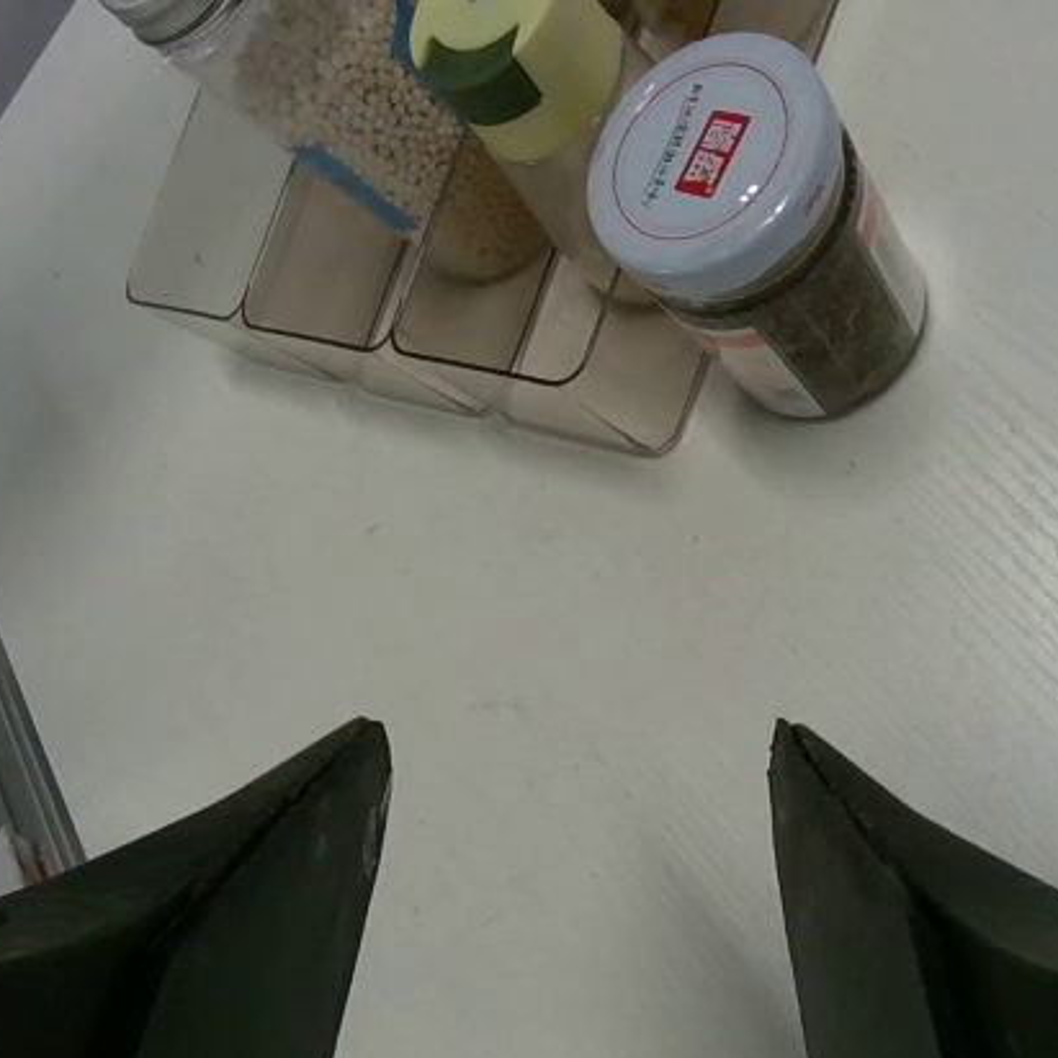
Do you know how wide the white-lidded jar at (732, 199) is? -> 5.6 cm
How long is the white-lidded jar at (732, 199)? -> 10.5 cm
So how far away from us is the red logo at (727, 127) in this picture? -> 22.8 cm
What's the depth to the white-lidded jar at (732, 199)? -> 22.4 cm
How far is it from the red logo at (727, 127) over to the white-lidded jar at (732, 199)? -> 1.9 cm
